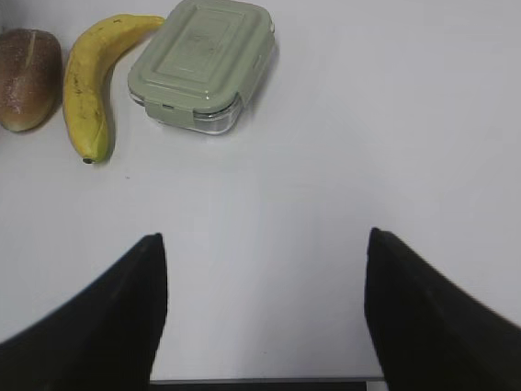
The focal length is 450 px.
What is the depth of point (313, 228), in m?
0.371
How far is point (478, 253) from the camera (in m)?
0.352
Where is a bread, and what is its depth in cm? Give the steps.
Pixel: (21, 61)
Endpoints: (20, 28), (20, 130)
Apparent span = 130 − 28 = 102 px
Real span ≈ 9.8 cm
Distance = focal length × real span ÷ apparent span = 450 × 9.8 ÷ 102 = 43.2 cm
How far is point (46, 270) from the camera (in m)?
0.364
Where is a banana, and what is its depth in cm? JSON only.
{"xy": [107, 40], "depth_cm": 46.6}
